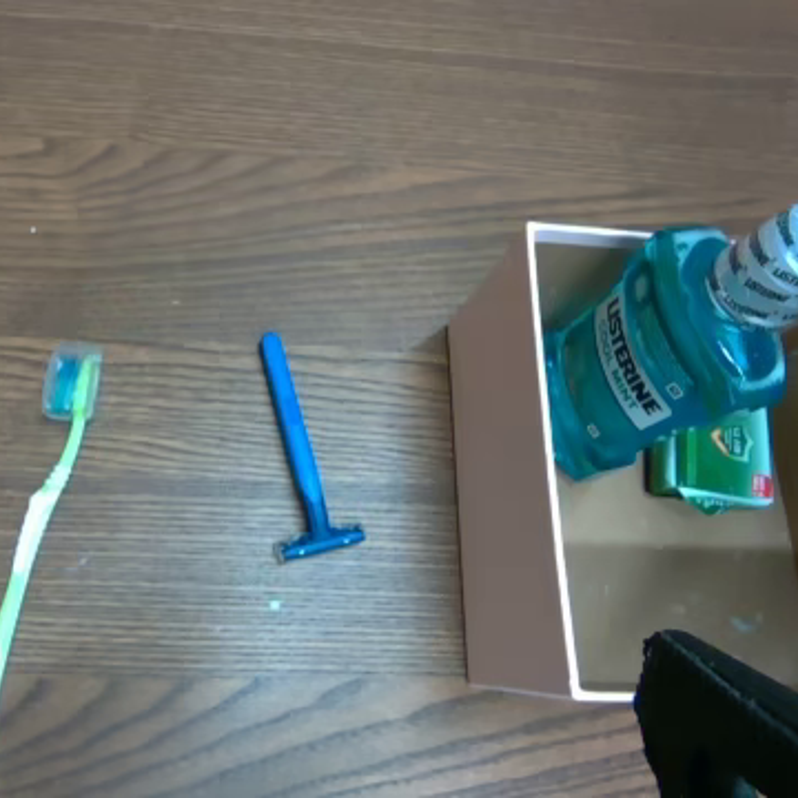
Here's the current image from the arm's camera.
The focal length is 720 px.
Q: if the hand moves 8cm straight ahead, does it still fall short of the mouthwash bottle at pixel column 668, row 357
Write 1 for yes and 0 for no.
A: 1
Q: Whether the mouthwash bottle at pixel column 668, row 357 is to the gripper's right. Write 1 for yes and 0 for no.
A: 1
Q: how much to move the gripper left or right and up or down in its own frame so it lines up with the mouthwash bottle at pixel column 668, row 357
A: right 13.4cm, down 2.7cm
